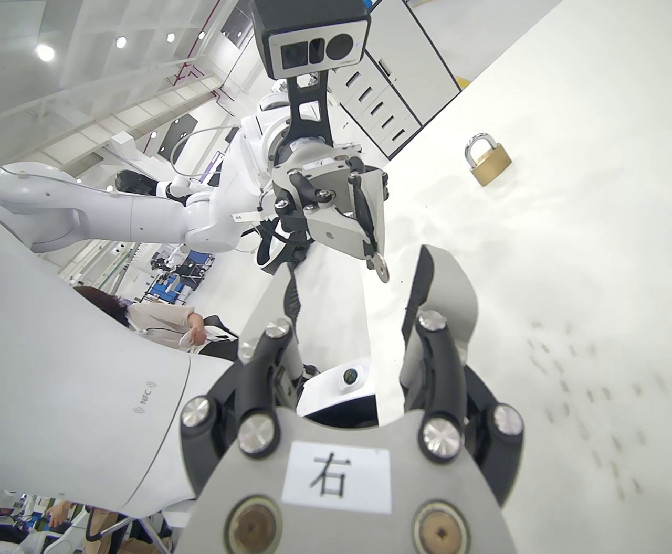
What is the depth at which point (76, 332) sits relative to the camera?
0.288m

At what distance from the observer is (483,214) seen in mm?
306

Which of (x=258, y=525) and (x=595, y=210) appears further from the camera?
(x=595, y=210)

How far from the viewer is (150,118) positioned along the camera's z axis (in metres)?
4.405

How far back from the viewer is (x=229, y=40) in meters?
4.872

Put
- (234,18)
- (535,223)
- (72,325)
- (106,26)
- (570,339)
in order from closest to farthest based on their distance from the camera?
(570,339)
(535,223)
(72,325)
(106,26)
(234,18)

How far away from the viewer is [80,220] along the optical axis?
0.404 m

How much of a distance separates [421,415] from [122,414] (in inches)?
15.01

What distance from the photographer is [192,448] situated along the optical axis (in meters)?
0.062

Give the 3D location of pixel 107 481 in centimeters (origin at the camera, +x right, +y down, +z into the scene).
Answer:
(-27.1, 25.5, 25.5)

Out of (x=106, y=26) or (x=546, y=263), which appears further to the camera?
(x=106, y=26)

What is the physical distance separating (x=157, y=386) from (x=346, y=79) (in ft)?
6.452

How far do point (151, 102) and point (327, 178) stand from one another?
641.2 centimetres

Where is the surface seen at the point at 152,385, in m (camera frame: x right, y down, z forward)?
(-0.246, 0.161, 0.313)

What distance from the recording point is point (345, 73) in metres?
1.645

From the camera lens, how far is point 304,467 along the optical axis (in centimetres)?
5.3

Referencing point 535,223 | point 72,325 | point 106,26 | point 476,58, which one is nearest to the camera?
point 535,223

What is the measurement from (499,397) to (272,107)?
1.231 ft

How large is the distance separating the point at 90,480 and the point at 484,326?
1.532 feet

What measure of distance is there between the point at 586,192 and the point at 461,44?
2.999 meters

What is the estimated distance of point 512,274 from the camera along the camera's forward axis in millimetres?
243

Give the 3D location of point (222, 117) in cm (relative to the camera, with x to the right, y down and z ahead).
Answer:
(-255.7, -316.7, 535.5)

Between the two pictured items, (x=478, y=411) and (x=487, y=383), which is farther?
(x=487, y=383)
